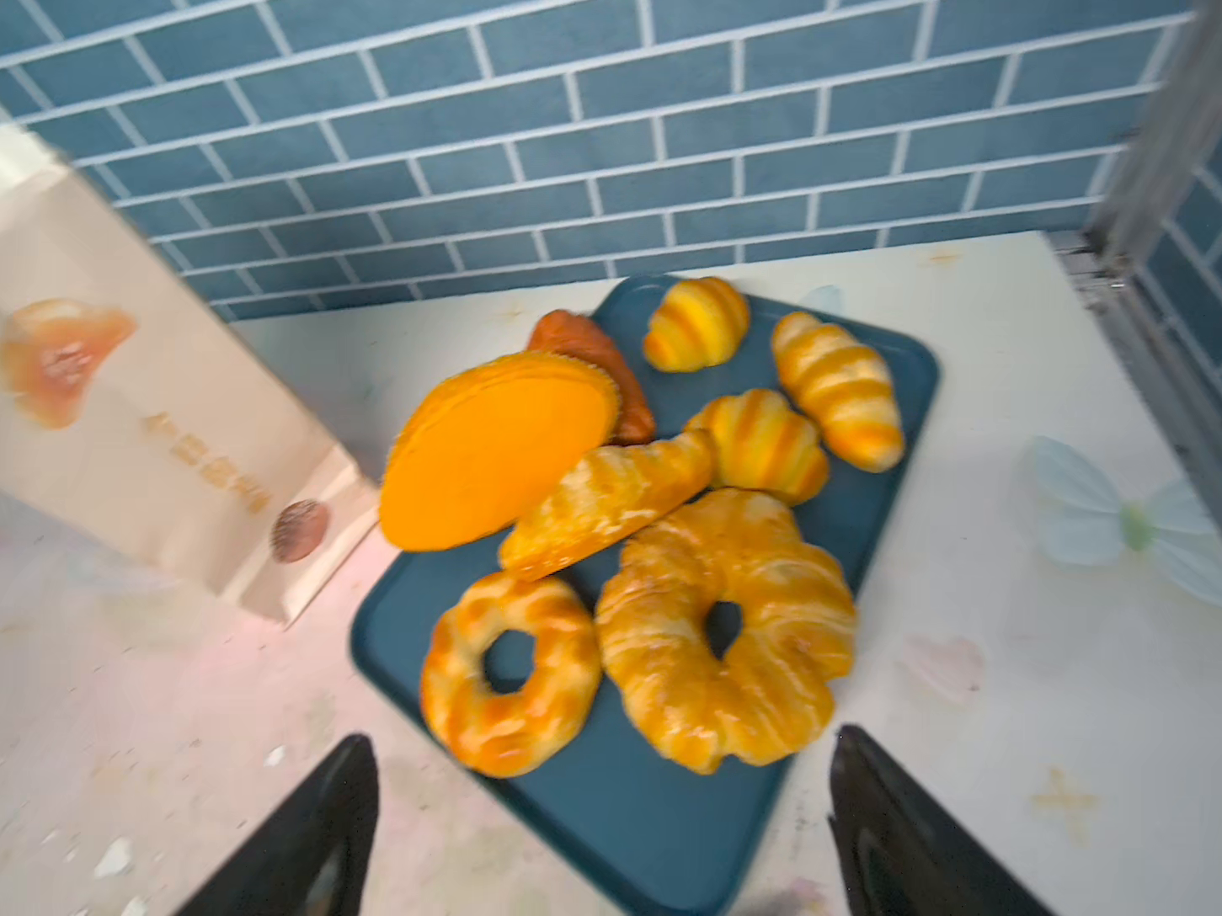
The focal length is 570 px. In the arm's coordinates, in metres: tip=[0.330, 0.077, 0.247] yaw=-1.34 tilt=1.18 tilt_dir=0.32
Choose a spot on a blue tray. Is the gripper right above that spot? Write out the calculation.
Blue tray: at (655, 829)
Where the gripper would land: (698, 885)
Offset right in the picture: about -0.019 m
Offset up in the picture: about 0.022 m
Picture right, in the arm's axes = (cos(yaw), sin(yaw)) = (cos(-1.34), sin(-1.34)) = (0.229, -0.973)
Picture up, in the arm's axes = (-sin(yaw), cos(yaw)) = (0.973, 0.229)
Move = offset right * picture right + offset up * picture up = -0.019 * (0.229, -0.973) + 0.022 * (0.973, 0.229) = (0.017, 0.024) m
Target = tip + move = (0.330, 0.077) + (0.017, 0.024) = (0.347, 0.101) m
Length of the move = sqrt(0.017^2 + 0.024^2) = 0.029 m
Lined up (within 0.02 m)? 0.029 >= 0.02, so no
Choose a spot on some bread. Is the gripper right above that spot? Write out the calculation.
Bread: at (750, 703)
Where the gripper would land: (698, 885)
Offset right in the picture: about 0.036 m
Offset up in the picture: about 0.062 m
Picture right, in the arm's axes = (cos(yaw), sin(yaw)) = (cos(-1.34), sin(-1.34)) = (0.229, -0.973)
Picture up, in the arm's axes = (-sin(yaw), cos(yaw)) = (0.973, 0.229)
Move = offset right * picture right + offset up * picture up = 0.036 * (0.229, -0.973) + 0.062 * (0.973, 0.229) = (0.069, -0.021) m
Target = tip + move = (0.330, 0.077) + (0.069, -0.021) = (0.399, 0.056) m
Length of the move = sqrt(0.069^2 + (-0.021)^2) = 0.072 m
Lined up (within 0.02 m)? 0.072 >= 0.02, so no
